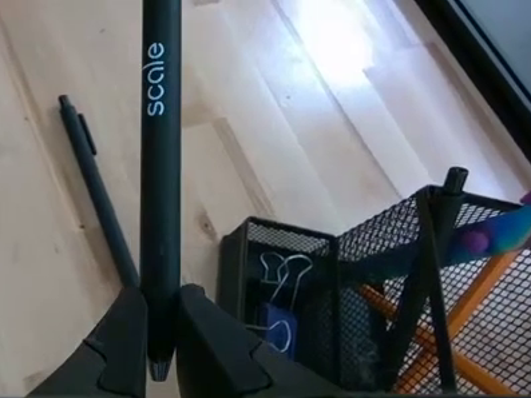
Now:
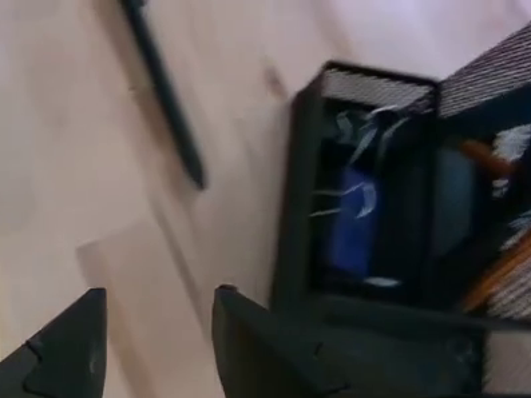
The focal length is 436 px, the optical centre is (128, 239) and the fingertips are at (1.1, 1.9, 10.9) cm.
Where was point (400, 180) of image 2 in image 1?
[312, 316]
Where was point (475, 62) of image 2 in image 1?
[359, 227]
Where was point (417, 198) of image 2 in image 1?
[327, 332]
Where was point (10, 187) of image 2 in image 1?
out of view
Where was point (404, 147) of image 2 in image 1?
[313, 286]
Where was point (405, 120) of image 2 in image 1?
[313, 265]
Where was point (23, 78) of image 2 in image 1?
out of view
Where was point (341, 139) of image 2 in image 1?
[263, 277]
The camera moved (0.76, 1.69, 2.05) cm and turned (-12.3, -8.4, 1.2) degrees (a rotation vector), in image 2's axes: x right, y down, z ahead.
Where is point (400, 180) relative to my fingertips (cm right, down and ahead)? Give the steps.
Match in image 1: (312, 316)
Lens distortion: small
With the camera's turn undone = (312, 316) rotated by (12.3, 8.4, -1.2) degrees = (390, 219)
Parallax in y = 219 − 180 = 39 px
Pixels from centre = 219 − 239 = -20 px
Depth = (focal length × move down − pixels from centre × move ahead) ÷ parallax = (436 × 1.69 − (-20) × 2.05) ÷ 39 = (736.84 − (-41)) ÷ 39 = 777.84 ÷ 39 = 19.9 cm
Right of the camera ≈ 12.6 cm
Down from the camera ≈ -2.7 cm
Offset = (right, down, depth) − fingertips = (12.6, -2.7, 19.9) − (1.1, 1.9, 10.9) = (11.5, -4.6, 9.0) cm
Is that point where the fingertips would close? no
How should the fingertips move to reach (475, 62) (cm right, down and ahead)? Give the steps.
Match in image 1: (359, 227)
Lens distortion: small
With the camera's turn undone = (359, 227) rotated by (12.3, 8.4, -1.2) degrees = (457, 119)
Parallax in y = 119 − 62 = 57 px
Pixels from centre = 119 − 239 = -120 px
Depth = (focal length × move down − pixels from centre × move ahead) ÷ parallax = (436 × 1.69 − (-120) × 2.05) ÷ 57 = (736.84 − (-246)) ÷ 57 = 982.84 ÷ 57 = 17.2 cm
Right of the camera ≈ 13.9 cm
Down from the camera ≈ -7.1 cm
Offset = (right, down, depth) − fingertips = (13.9, -7.1, 17.2) − (1.1, 1.9, 10.9) = (12.8, -9.0, 6.3) cm
Is that point where the fingertips would close? no
